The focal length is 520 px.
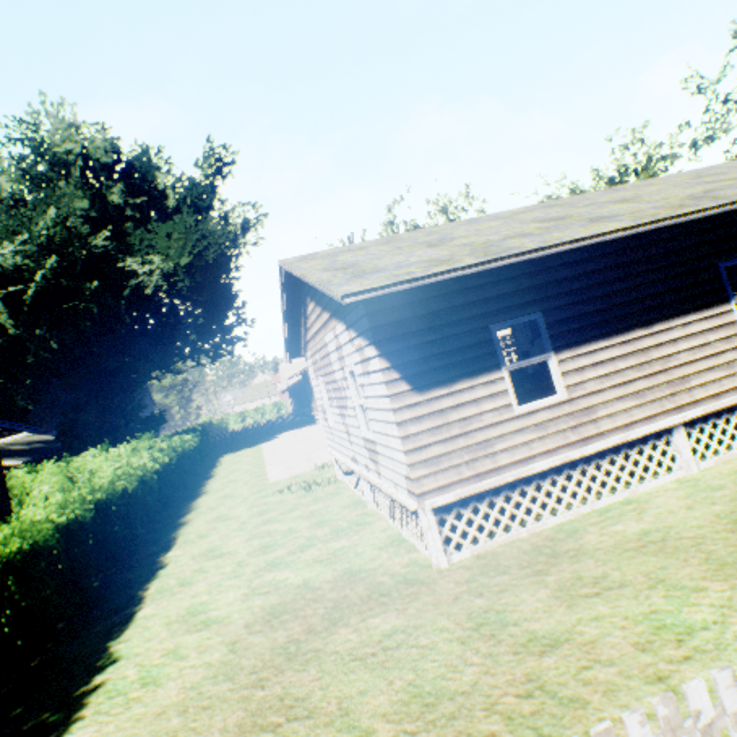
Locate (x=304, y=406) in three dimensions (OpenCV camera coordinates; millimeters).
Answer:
(-7277, 4133, 58735)

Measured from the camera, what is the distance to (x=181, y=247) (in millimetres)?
33060

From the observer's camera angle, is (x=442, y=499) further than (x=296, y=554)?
No

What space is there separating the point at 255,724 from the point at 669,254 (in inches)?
399

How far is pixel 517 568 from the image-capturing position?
312 inches

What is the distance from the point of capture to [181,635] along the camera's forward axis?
8.78m

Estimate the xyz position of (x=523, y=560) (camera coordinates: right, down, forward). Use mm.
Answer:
(2318, 2860, 8122)

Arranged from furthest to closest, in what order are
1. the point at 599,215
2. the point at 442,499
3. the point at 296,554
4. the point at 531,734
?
the point at 296,554
the point at 599,215
the point at 442,499
the point at 531,734

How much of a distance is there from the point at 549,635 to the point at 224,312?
38017 millimetres

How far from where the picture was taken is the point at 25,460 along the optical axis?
34.0 m

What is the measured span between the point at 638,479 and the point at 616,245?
14.6ft

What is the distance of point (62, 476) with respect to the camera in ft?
84.0

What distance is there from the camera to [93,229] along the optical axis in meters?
37.4

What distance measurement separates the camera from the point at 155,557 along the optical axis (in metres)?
14.4

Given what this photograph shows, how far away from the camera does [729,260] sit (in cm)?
1028

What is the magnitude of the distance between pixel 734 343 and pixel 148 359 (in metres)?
38.1

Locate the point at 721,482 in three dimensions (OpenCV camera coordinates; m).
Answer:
(5.88, 1.87, 9.03)

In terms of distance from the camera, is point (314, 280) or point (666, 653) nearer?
point (666, 653)

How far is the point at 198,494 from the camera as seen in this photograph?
2364 centimetres

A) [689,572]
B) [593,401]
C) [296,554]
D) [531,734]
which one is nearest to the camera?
[531,734]

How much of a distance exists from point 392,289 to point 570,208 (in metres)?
7.21

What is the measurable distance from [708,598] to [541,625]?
5.92 feet

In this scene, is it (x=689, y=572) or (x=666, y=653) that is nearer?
(x=666, y=653)
